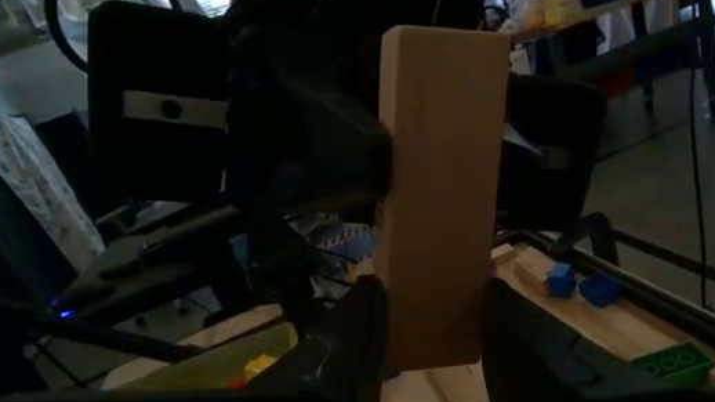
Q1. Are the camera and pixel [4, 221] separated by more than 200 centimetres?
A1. Yep

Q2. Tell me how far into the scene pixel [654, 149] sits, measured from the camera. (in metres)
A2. Around 2.830 metres

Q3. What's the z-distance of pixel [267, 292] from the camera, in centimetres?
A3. Around 64.0 centimetres

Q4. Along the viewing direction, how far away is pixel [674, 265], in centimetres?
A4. Around 174.9 centimetres

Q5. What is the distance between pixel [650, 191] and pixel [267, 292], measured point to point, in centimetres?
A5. Around 247.9 centimetres

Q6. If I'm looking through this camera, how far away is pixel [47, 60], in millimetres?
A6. Around 4296 millimetres

